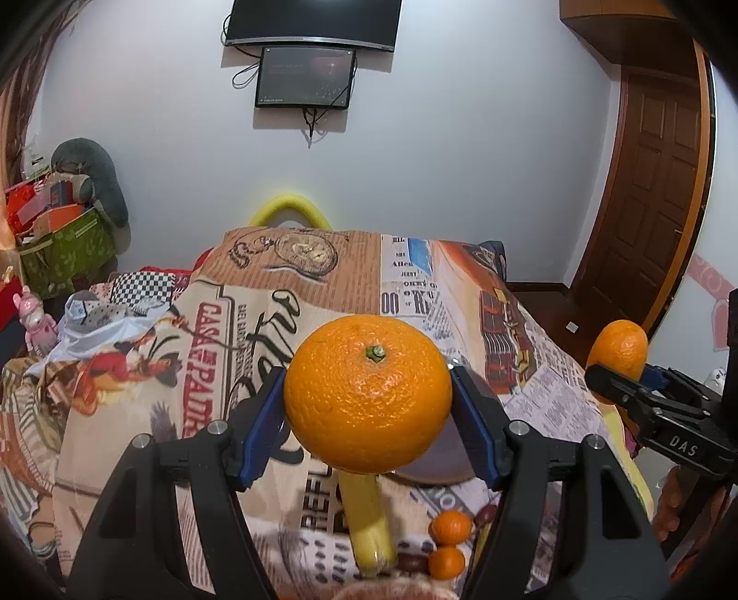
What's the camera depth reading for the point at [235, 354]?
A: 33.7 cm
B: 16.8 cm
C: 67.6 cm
A
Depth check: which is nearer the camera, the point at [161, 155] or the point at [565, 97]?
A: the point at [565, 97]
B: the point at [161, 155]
B
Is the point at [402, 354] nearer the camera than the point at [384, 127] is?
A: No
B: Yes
B
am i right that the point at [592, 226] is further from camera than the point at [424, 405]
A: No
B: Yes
B
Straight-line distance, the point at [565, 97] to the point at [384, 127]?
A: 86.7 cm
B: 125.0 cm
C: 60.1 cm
B
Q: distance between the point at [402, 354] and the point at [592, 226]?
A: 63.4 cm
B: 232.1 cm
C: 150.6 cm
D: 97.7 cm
B
